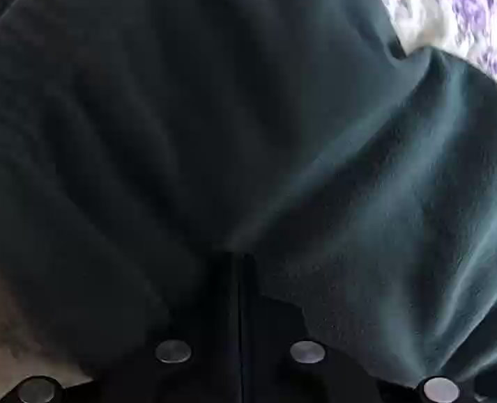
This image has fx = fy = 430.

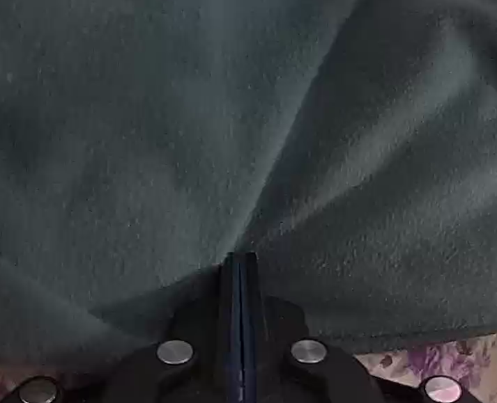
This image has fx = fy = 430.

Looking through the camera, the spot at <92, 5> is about 0.073 metres away.
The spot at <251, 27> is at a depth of 0.091 metres.
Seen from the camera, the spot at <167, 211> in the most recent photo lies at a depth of 0.089 metres.
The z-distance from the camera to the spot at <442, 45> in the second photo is 0.118 metres.
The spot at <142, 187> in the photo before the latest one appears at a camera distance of 0.099 metres.
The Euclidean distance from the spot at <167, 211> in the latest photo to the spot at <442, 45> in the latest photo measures 0.097 metres.
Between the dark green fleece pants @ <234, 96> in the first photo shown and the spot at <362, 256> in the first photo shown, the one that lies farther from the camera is the spot at <362, 256> in the first photo shown.
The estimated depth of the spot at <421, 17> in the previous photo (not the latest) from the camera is 0.173 metres.
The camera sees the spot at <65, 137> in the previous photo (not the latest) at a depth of 0.086 metres.
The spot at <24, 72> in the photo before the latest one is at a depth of 0.078 metres.
